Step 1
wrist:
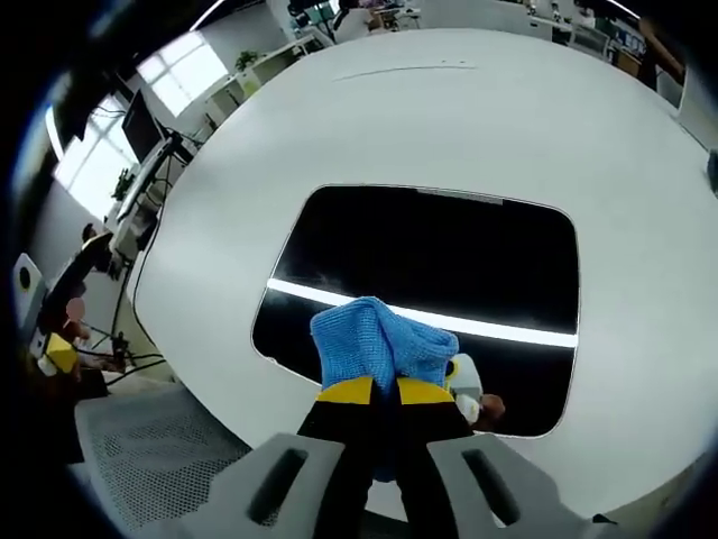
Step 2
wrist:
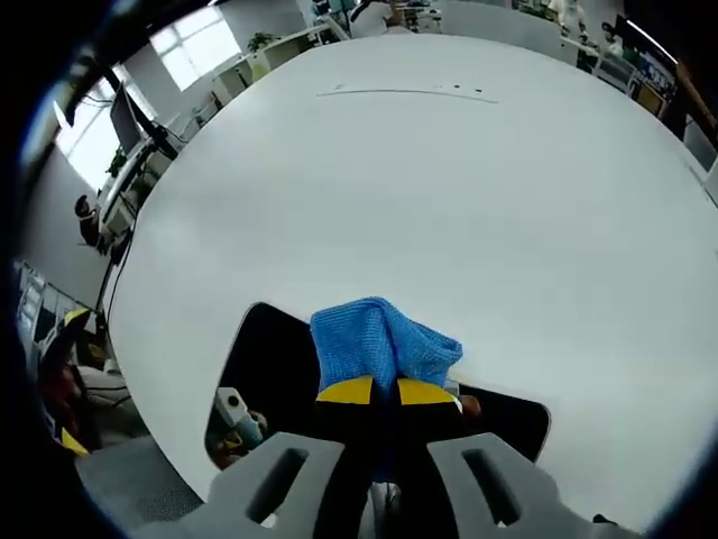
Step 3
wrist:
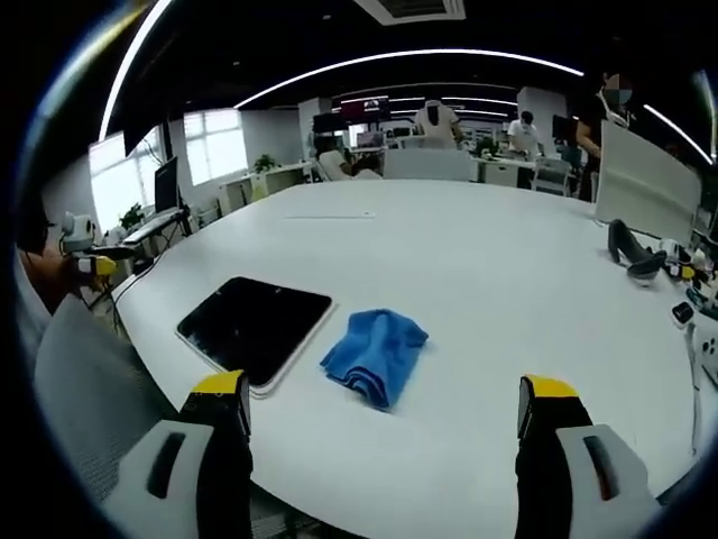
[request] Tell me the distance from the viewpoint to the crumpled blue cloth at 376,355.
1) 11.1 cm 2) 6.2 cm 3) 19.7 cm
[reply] 3
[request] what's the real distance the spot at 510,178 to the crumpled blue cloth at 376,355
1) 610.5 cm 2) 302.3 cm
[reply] 2
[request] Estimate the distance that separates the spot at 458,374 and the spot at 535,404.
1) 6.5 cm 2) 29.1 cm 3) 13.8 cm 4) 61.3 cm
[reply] 3
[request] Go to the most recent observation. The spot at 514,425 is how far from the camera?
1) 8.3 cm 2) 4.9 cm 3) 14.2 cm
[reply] 3
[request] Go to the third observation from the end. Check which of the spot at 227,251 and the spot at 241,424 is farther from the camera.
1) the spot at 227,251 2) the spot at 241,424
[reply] 1
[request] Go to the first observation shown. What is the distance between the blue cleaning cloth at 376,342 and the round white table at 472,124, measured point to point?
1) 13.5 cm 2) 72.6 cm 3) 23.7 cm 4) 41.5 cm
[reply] 3
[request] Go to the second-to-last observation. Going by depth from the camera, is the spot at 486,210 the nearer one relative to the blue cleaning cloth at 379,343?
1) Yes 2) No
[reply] 2
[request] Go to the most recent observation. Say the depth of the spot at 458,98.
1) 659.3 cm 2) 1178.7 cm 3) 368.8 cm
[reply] 3
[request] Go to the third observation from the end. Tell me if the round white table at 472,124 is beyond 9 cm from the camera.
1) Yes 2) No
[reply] 1
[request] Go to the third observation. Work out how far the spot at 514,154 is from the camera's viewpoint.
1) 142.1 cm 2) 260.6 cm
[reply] 2
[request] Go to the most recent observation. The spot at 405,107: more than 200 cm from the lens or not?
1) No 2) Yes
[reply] 2
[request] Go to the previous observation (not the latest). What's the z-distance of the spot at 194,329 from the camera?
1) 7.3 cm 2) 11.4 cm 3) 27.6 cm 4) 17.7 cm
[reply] 4
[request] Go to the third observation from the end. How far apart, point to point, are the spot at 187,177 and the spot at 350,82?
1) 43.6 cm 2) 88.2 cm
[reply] 1
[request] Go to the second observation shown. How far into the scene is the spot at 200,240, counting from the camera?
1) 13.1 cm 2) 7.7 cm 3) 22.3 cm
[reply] 3
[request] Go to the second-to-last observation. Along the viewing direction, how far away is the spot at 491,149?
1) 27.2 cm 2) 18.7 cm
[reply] 2
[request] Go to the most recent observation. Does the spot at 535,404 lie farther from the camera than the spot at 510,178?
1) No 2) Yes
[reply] 1
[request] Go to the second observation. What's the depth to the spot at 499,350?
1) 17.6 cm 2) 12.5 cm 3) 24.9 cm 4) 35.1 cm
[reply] 2
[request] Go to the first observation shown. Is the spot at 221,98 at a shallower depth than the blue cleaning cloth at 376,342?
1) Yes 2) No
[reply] 2
